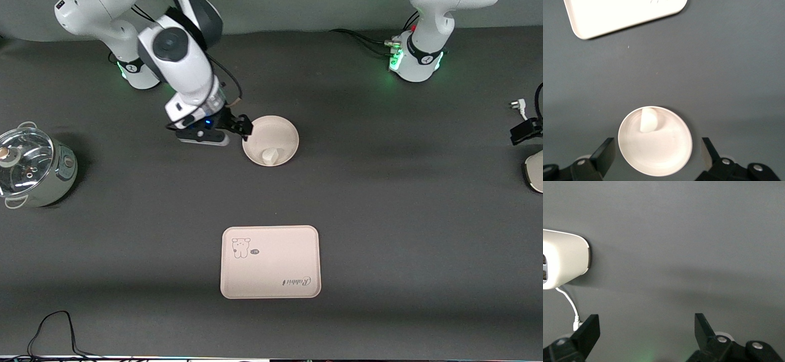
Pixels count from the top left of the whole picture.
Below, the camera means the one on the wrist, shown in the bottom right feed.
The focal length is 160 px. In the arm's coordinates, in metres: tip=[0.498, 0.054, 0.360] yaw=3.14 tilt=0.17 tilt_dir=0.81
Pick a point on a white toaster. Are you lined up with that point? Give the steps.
White toaster: pixel (553, 259)
Where the gripper would land: (668, 257)
Error right in the image ≈ -0.263 m
Error up in the image ≈ 0.027 m
Image right, in the arm's axes = (cos(yaw), sin(yaw)) = (cos(3.14), sin(3.14)) = (-1.000, 0.002)
Image up, in the arm's axes = (-sin(yaw), cos(yaw)) = (-0.002, -1.000)
Move = error right · image right + error up · image up = -0.263 · (-1.000, 0.002) + 0.027 · (-0.002, -1.000) = (0.263, -0.028) m
Goal = tip + move = (0.498, 0.054) + (0.263, -0.028) = (0.761, 0.026) m
Length of the move = √(0.263² + (-0.028)²) = 0.264 m
Lined up (within 0.02 m)? 0.264 ≥ 0.02, so no
